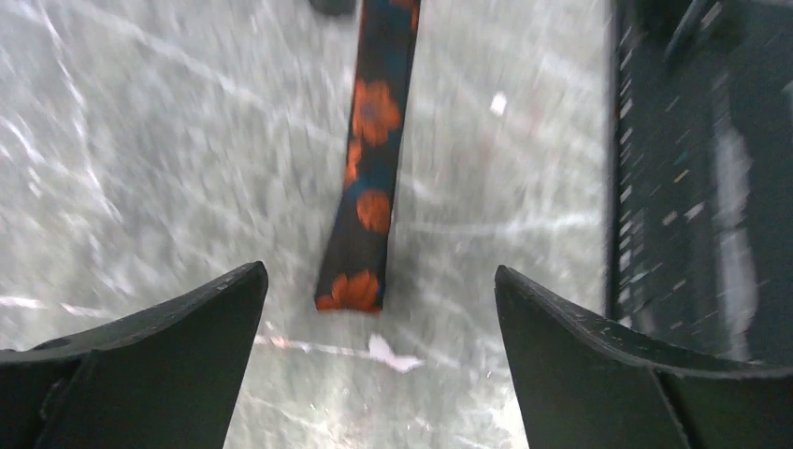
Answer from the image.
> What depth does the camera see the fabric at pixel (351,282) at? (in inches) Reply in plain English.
By my estimate, the fabric at pixel (351,282) is 8.0 inches from the camera.
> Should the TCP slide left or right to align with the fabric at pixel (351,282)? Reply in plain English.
From the hand's current position, the fabric at pixel (351,282) is to the left.
